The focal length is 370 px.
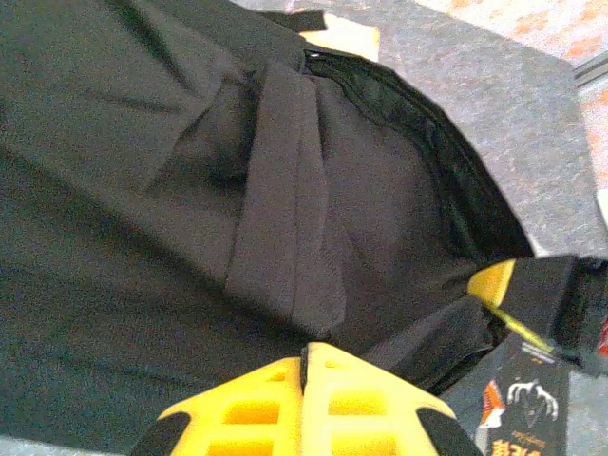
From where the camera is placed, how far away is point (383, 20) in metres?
0.52

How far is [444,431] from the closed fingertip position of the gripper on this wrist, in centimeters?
4.3

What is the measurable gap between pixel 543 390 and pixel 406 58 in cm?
48.3

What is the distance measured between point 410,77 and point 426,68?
0.04 metres

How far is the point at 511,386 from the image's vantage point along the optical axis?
0.46m

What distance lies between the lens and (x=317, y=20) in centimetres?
43.7

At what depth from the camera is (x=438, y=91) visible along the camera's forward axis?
0.54 metres

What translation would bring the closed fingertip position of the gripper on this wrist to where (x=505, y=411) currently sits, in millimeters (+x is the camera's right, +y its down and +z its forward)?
(249, 187, 355)

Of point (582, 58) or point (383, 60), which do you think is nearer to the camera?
point (383, 60)

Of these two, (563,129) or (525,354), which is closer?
(525,354)

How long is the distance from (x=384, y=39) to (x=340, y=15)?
70 mm

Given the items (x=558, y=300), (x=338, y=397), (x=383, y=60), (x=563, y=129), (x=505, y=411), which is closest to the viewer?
(x=338, y=397)

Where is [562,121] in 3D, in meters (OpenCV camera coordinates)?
(0.469, -0.192, 0.658)

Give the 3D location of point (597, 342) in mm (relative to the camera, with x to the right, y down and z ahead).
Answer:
(156, 59, 193)

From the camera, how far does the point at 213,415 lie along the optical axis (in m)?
0.06

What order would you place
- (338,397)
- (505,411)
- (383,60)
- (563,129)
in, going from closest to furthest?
(338,397) < (505,411) < (383,60) < (563,129)

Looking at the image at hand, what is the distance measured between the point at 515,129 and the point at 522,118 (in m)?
0.04

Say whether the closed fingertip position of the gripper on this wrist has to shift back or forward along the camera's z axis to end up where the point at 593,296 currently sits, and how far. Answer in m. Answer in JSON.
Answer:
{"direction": "forward", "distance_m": 0.119}

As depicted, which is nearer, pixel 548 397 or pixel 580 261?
pixel 580 261

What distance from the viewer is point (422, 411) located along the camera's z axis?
6.2cm

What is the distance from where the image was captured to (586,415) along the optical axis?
528 millimetres

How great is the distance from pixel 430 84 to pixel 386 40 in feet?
0.29

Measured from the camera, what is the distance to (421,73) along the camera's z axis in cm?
53.1

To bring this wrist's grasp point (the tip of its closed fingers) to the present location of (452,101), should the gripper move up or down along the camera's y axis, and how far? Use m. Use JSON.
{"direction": "up", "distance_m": 0.223}

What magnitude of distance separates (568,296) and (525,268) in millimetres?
29

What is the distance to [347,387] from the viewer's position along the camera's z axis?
7.1cm

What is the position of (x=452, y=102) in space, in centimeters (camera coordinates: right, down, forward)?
(22.5, -18.6, 54.5)
